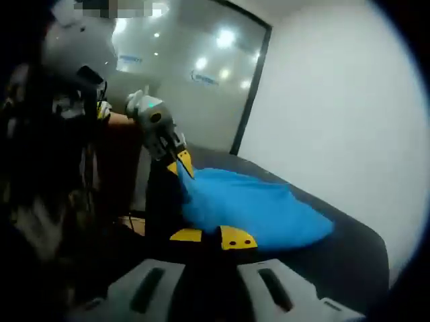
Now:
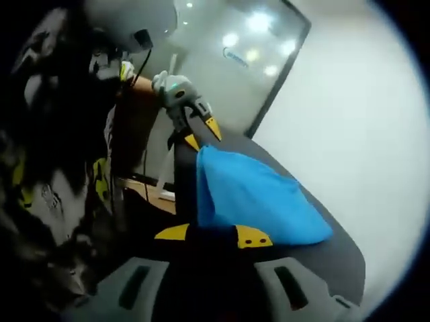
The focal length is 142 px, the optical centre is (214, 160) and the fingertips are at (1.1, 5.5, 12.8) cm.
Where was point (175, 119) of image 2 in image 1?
[152, 147]
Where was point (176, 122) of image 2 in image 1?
[154, 150]
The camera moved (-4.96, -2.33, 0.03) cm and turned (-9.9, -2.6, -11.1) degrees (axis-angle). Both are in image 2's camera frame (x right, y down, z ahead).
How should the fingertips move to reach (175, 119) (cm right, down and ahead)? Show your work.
Match in image 1: (152, 147)
Lens distortion: too large to triangulate
Depth by eye ≈ 31.0 cm
Right of the camera ≈ -9.2 cm
Down from the camera ≈ -9.5 cm
From the fingertips = (right, down, depth) - fingertips = (-9.2, -9.5, 31.0) - (1.1, 5.5, 12.8) = (-10.3, -15.0, 18.2) cm
Would closing now pinch that exact spot? no
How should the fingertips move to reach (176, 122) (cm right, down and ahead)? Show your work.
Match in image 1: (154, 150)
Lens distortion: too large to triangulate
Depth by eye ≈ 31.0 cm
Right of the camera ≈ -8.8 cm
Down from the camera ≈ -8.8 cm
From the fingertips = (right, down, depth) - fingertips = (-8.8, -8.8, 31.0) - (1.1, 5.5, 12.8) = (-9.9, -14.3, 18.2) cm
Would closing now pinch that exact spot? no
